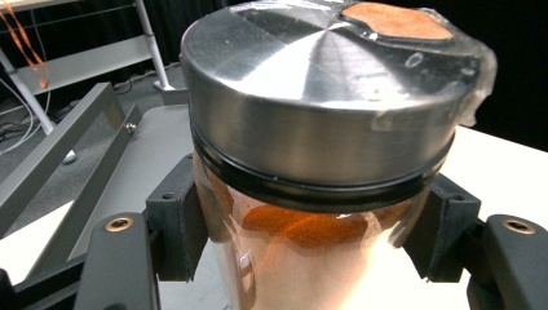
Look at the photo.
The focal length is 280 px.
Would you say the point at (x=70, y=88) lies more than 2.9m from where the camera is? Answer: no
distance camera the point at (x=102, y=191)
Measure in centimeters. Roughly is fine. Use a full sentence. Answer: Along the camera's viewing axis, the point at (x=102, y=191) is 22cm out.
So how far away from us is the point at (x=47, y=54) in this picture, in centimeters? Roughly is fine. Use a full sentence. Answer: Looking through the camera, the point at (x=47, y=54) is about 146cm away.
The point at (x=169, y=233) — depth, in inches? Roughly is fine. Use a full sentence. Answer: The point at (x=169, y=233) is at a depth of 3in.
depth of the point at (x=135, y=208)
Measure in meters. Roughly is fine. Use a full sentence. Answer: Looking through the camera, the point at (x=135, y=208) is about 0.21m away.
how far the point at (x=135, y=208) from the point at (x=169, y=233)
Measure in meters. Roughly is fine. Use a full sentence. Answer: From the point at (x=135, y=208) to the point at (x=169, y=233) it is 0.16m.
